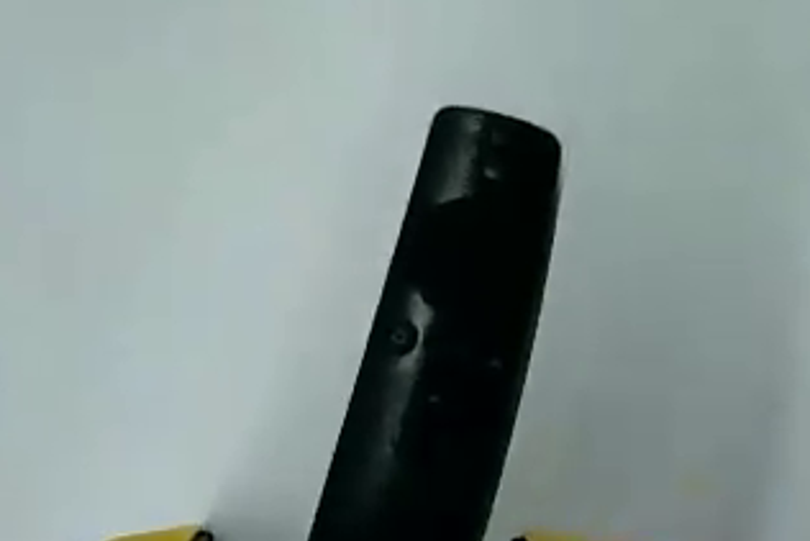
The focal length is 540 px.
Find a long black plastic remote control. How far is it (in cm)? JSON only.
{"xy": [437, 391], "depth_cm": 12.3}
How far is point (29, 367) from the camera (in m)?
0.14
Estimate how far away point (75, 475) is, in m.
0.13
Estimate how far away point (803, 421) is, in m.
0.14
